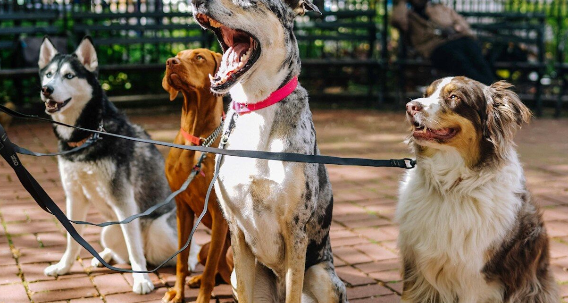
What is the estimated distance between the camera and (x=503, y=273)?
3.22 meters

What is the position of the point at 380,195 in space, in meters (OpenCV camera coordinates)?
(0.86, 0.39, 6.29)

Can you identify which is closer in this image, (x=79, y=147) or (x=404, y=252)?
(x=404, y=252)

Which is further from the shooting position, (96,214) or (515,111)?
(96,214)

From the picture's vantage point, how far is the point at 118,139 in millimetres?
4173

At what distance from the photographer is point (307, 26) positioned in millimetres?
11057

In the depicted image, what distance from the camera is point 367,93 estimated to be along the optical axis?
11.5 metres

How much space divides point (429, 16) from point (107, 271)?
669 cm

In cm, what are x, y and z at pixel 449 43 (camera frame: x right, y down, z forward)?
(219, -144, 936)

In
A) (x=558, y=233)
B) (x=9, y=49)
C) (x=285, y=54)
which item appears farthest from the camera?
(x=9, y=49)

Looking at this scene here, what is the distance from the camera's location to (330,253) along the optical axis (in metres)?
3.39

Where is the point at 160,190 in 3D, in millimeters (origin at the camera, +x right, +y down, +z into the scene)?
(-800, 252, 4472)

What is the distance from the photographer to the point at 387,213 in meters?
5.74

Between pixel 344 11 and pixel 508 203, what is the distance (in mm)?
8068

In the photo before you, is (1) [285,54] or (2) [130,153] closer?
(1) [285,54]

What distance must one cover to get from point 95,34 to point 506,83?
7.81m

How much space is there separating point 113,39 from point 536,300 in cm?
772

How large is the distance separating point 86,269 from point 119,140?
91cm

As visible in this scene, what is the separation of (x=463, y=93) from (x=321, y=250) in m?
0.96

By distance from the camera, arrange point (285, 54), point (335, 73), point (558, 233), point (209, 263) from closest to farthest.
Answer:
1. point (285, 54)
2. point (209, 263)
3. point (558, 233)
4. point (335, 73)

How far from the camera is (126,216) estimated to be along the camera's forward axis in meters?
4.22

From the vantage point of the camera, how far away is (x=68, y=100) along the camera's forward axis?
4176 millimetres

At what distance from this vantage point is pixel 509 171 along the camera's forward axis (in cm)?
318
